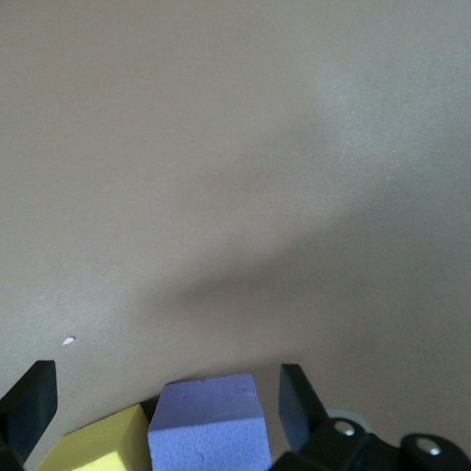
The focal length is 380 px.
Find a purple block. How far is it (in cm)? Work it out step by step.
Pixel: (209, 423)
Endpoints: (148, 435), (264, 420)
Size in the image = sqrt((264 - 148)**2 + (435 - 420)**2) = 117 px
Physical size ~ 5.9 cm
Depth = focal length * physical size / size in the image = 380 * 5.9 / 117 = 19.2 cm
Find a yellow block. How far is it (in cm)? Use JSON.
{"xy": [106, 442], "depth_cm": 21.3}
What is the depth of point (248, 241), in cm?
25.0
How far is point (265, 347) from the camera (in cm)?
24.9
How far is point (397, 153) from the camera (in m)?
0.245
